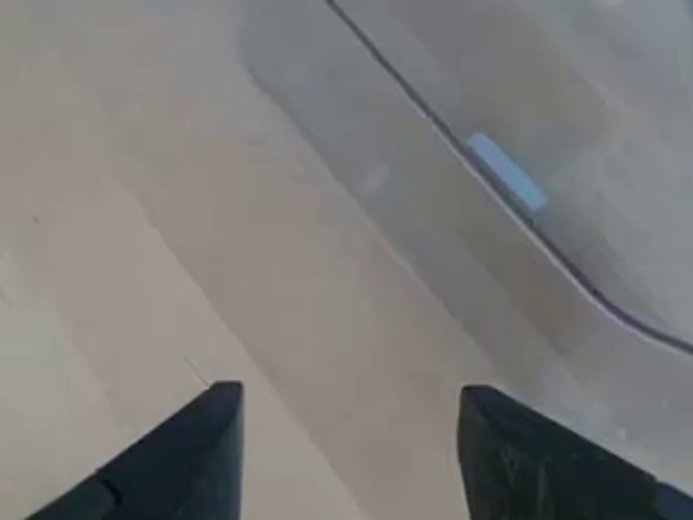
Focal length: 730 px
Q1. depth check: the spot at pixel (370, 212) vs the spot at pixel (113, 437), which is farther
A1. the spot at pixel (370, 212)

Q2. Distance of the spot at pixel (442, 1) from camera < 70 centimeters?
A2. yes

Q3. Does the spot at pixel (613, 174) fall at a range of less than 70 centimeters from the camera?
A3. yes

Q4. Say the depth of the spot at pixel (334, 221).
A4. about 28.1 centimeters

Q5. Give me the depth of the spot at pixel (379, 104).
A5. about 30.7 centimeters

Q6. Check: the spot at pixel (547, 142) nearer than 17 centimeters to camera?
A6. no

